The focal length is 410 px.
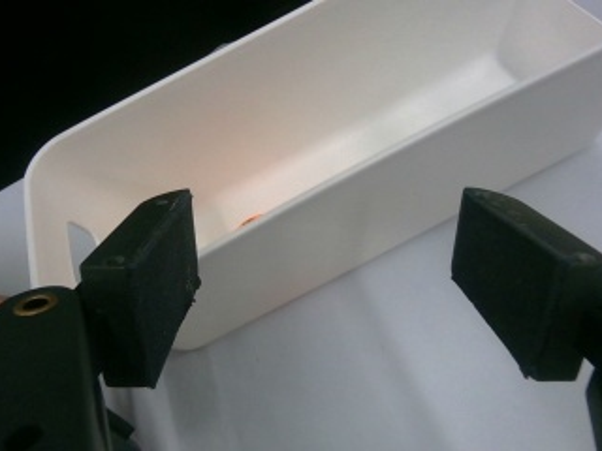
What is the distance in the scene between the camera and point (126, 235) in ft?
0.261

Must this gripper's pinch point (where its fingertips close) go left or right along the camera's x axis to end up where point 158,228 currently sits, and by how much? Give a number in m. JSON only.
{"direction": "left", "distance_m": 0.036}

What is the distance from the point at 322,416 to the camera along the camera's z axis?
0.201 metres

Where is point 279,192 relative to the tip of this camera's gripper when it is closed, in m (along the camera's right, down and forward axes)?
(-0.022, -0.028, 0.154)

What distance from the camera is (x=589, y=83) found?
0.166 metres

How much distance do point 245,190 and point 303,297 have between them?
0.272ft

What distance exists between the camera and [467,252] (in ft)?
0.323

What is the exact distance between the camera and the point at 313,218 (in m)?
0.161

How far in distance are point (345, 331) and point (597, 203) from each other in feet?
0.487

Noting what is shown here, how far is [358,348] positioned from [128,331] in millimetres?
158

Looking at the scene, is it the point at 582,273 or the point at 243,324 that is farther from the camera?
the point at 243,324

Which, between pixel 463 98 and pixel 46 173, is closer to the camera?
pixel 46 173

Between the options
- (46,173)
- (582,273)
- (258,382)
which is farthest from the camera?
(258,382)

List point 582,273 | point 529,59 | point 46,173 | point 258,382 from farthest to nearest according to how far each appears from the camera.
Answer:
point 529,59, point 258,382, point 46,173, point 582,273

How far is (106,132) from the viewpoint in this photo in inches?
7.91

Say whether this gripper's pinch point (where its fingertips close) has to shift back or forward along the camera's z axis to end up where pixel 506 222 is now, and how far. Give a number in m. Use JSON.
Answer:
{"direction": "back", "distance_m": 0.029}

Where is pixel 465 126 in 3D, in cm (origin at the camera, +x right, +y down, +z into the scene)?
(6.2, -3.7, 15.3)

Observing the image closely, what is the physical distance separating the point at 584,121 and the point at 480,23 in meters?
0.088

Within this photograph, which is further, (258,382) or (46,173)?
(258,382)

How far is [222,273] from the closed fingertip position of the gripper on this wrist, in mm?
67

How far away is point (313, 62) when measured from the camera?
0.217m

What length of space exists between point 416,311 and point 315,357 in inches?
2.30

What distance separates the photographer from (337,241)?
0.188 metres

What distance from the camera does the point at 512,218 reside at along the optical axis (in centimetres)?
8.4

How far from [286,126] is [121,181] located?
0.100 m

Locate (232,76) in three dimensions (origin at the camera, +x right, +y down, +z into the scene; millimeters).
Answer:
(-34, -75, 204)

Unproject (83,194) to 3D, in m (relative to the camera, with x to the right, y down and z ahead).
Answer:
(-0.115, -0.016, 0.214)
